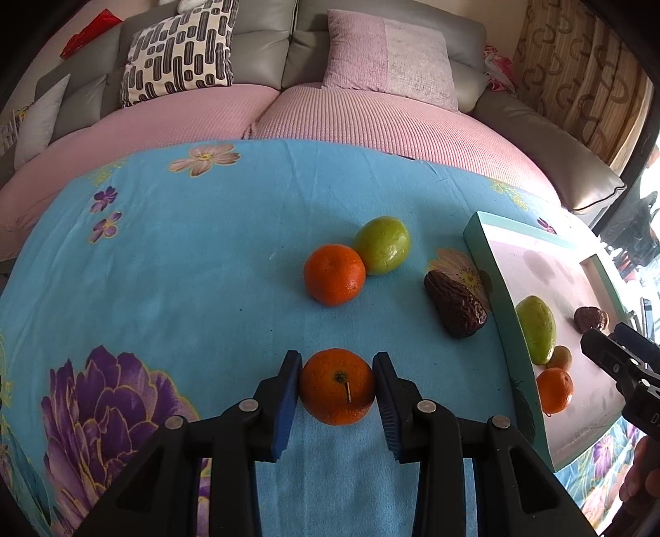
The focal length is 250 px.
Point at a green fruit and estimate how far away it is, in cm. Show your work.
Location: (381, 243)
Edges: (370, 221), (395, 268)
Apparent size = sqrt((395 - 370)^2 + (268 - 221)^2) = 53 px
Actual size ≈ 3.8 cm
Depth = focal length * actual size / apparent size = 250 * 3.8 / 53 = 17.9 cm
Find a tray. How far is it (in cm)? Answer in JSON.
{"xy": [526, 260], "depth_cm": 22.6}
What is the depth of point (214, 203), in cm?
20.3
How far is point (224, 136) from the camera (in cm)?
34.2
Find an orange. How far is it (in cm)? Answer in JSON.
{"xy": [338, 385], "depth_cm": 9.8}
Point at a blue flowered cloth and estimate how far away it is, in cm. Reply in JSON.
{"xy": [152, 297], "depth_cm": 14.5}
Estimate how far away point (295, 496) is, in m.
0.097
